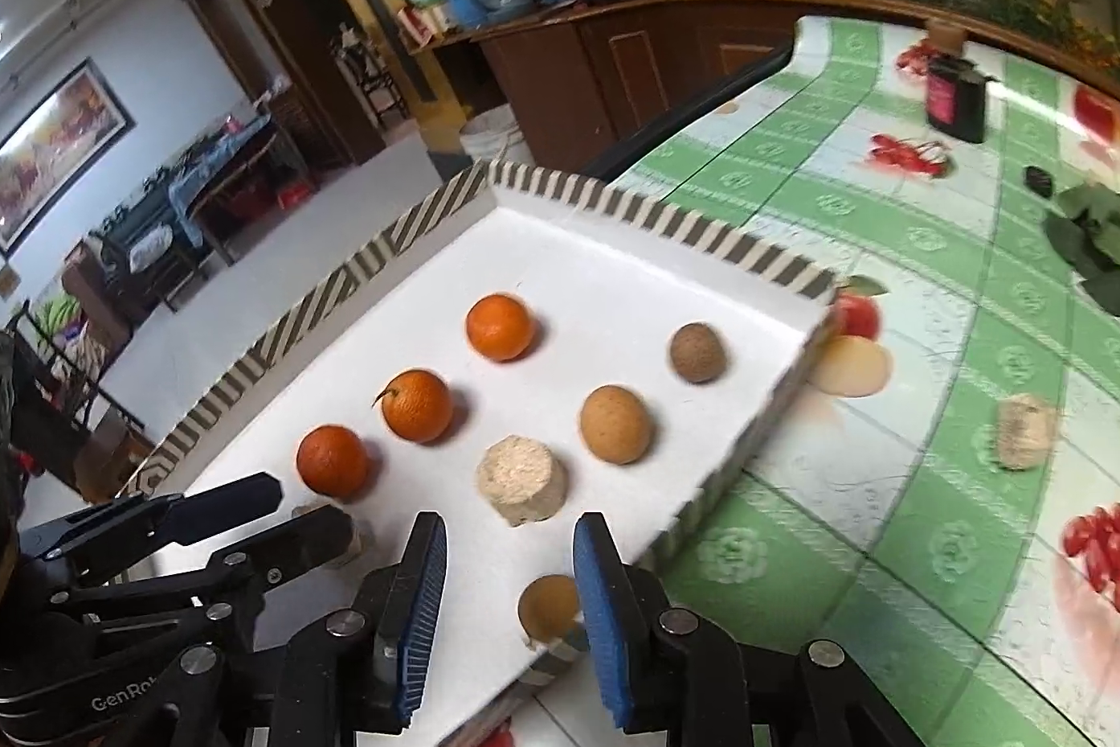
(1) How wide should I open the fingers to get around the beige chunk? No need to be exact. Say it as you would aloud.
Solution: Thirty-four millimetres
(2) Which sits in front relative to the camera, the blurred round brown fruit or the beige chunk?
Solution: The blurred round brown fruit
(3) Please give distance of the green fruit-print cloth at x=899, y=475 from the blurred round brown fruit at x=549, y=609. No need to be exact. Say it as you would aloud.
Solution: One hundred thirty-two millimetres
